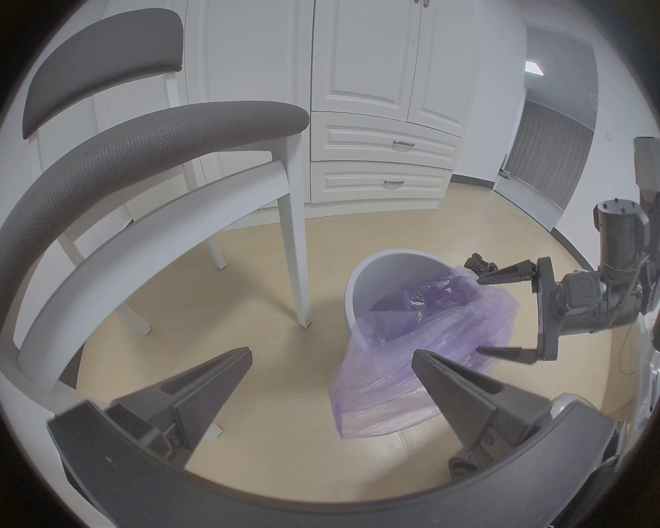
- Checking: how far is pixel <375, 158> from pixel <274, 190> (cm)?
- Just about 65.4 cm.
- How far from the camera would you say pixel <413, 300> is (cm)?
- It's about 29.0 cm away.
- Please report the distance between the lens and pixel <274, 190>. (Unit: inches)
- Around 6.9 in.
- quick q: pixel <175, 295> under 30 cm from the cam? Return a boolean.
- False
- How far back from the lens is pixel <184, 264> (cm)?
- That's 56.9 cm.
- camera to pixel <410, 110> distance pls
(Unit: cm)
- Somewhere near 54.2 cm.
